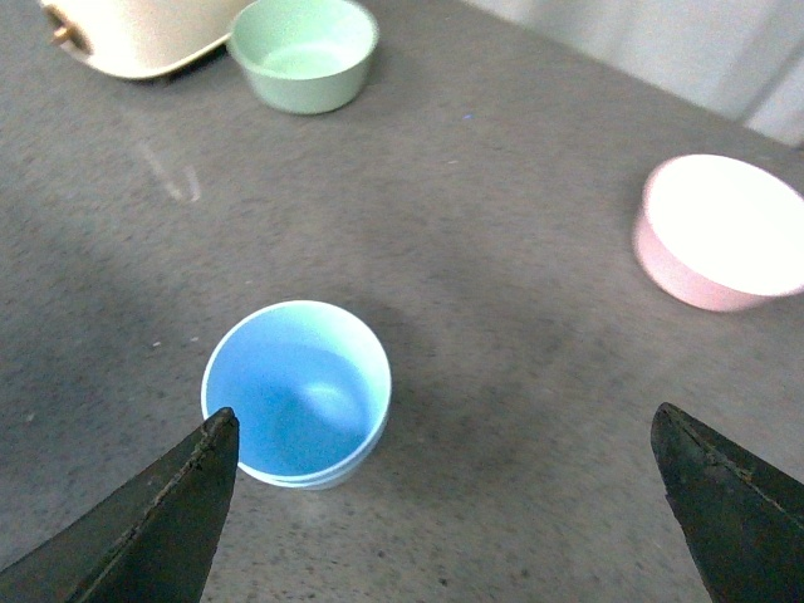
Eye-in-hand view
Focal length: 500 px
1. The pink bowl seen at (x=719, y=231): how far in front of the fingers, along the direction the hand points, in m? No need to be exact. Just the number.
0.29
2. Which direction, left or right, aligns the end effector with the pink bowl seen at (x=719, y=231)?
right
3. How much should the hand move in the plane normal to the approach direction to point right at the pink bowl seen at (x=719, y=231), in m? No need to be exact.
right by 0.24, down by 0.07
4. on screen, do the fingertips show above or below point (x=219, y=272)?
below
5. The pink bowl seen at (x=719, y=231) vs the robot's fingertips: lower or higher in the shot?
higher
